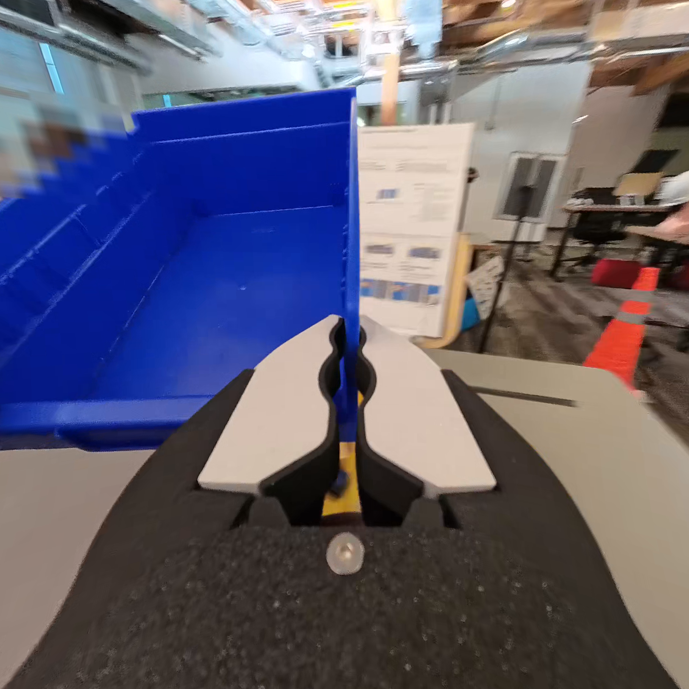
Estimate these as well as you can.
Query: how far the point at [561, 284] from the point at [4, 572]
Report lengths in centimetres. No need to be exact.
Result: Around 463 centimetres, point to point.
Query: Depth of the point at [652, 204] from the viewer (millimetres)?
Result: Somewhere near 3252 millimetres.
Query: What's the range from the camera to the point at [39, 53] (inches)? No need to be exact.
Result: It's about 162 inches away.
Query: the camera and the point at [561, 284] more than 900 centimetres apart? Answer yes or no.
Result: No.
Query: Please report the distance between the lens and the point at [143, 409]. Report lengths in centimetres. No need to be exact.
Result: 13 centimetres or so.
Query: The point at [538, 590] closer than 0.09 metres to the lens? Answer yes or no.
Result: Yes.
